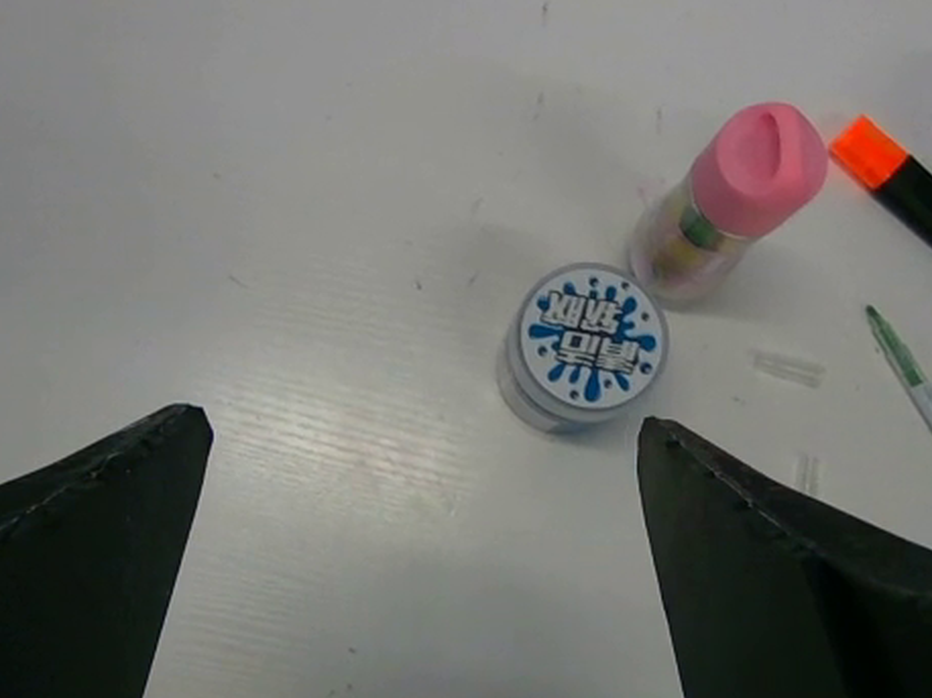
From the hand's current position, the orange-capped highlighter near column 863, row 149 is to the right.
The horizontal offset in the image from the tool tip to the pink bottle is 11.5 cm to the right.
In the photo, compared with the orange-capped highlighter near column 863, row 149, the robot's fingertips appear lower.
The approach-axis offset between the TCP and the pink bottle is 14.4 cm.
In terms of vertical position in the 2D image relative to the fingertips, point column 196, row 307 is further up.
